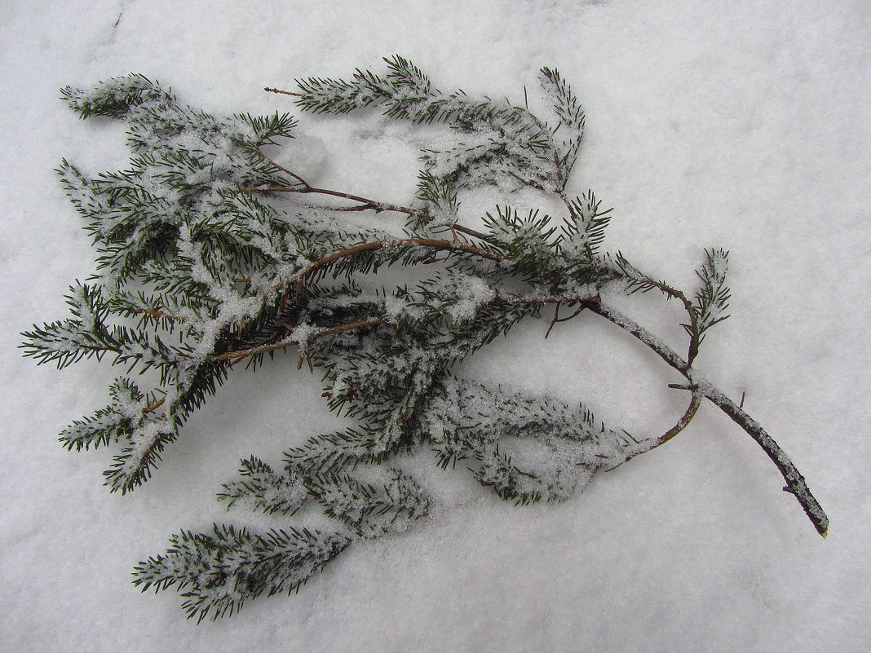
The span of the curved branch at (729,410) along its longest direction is 8.4 in.
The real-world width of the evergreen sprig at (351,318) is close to 12.6 in.
